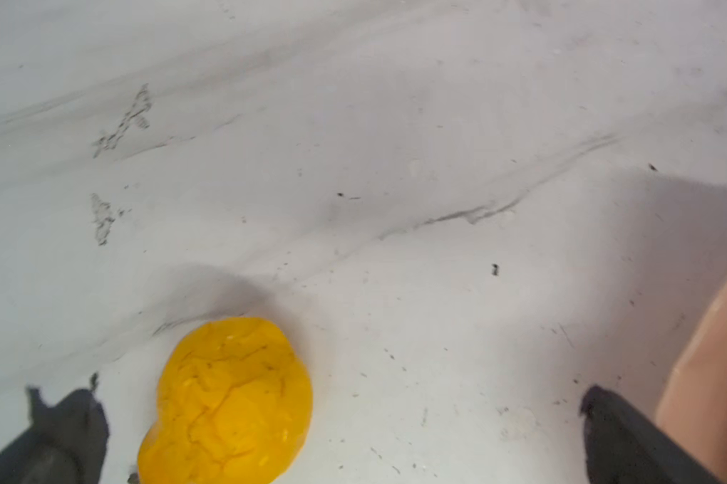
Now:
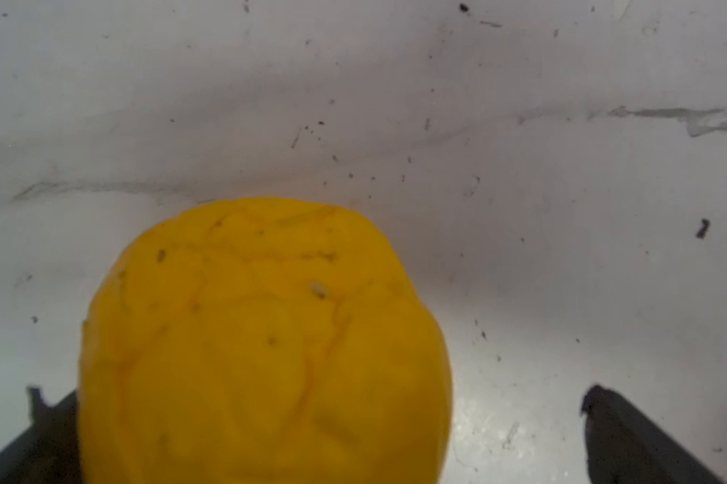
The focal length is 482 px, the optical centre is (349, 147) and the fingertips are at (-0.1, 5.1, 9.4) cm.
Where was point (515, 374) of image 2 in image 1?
[415, 377]
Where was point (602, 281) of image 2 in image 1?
[448, 311]
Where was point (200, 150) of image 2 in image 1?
[232, 291]
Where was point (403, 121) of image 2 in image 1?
[324, 253]
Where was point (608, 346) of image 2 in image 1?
[463, 348]
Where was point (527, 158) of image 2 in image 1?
[390, 256]
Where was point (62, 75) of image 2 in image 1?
[169, 272]
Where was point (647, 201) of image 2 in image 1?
[459, 262]
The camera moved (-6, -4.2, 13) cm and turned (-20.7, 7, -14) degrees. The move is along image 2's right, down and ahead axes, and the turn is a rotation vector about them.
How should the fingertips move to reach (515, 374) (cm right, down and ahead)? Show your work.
In image 1: (415, 377)
Lens distortion: small
Corrected for the turn = (415, 377) rotated by (20.7, -7, 14) degrees = (320, 190)
Shift in x = 320 - 515 = -195 px
Pixels from centre = 320 - 349 = -29 px
Depth = (focal length × move right - pixels from centre × move ahead) / shift = (482 × (-6) - (-29) × 13) / (-195) = (-2892 - (-377)) / (-195) = -2515 / (-195) = 12.9 cm
Right of the camera ≈ 4.5 cm
Down from the camera ≈ 5.7 cm
From the fingertips = (right, down, depth) - fingertips = (4.5, 5.7, 12.9) - (-0.1, 5.1, 9.4) = (4.6, 0.6, 3.5) cm
Is that point where the fingertips would close? no
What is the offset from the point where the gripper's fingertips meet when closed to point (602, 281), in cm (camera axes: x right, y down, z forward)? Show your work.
In image 1: (448, 311)
Lens distortion: small
Corrected for the turn = (448, 311) rotated by (20.7, -7, 14) degrees = (365, 142)
Shift in x = 365 - 602 = -237 px
Pixels from centre = 365 - 349 = 16 px
Depth = (focal length × move right - pixels from centre × move ahead) / shift = (482 × (-6) - 16 × 13) / (-237) = (-2892 - 208) / (-237) = -3100 / (-237) = 13.1 cm
Right of the camera ≈ 6.9 cm
Down from the camera ≈ 3.4 cm
From the fingertips = (right, down, depth) - fingertips = (6.9, 3.4, 13.1) - (-0.1, 5.1, 9.4) = (7.0, -1.7, 3.7) cm
Is that point where the fingertips would close? no
